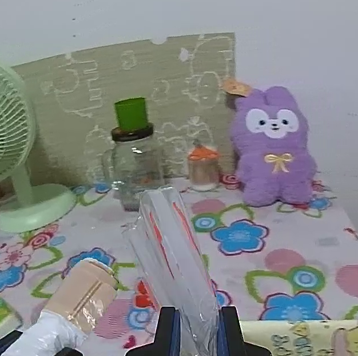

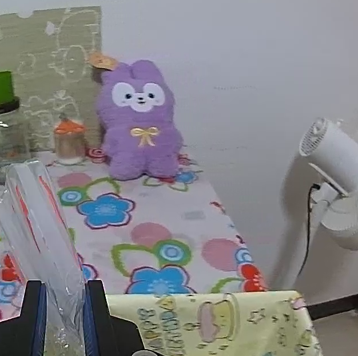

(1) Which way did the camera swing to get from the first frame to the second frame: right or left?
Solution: Right
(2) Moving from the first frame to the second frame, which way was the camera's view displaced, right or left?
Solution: Right
